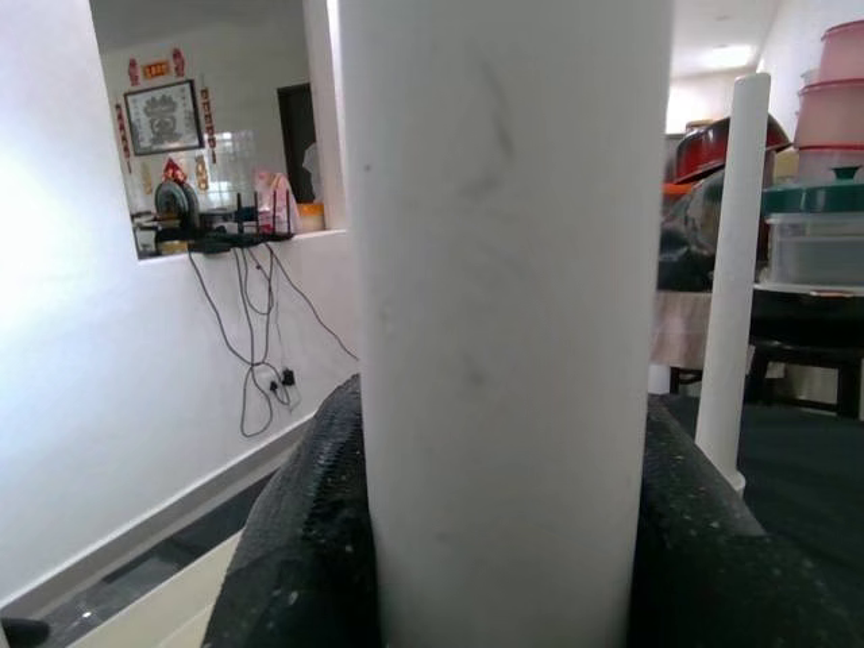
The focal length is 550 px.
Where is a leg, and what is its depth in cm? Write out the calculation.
Location: (505, 338)
Opposite edges: (362, 324), (651, 324)
Size in pixels = 651 − 362 = 289 px
Physical size ≈ 3.3 cm
Depth = focal length × physical size / size in pixels = 550 × 3.3 / 289 = 6.3 cm
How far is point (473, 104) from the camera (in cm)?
5.7
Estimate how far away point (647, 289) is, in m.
0.064
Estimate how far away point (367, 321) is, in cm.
6.1
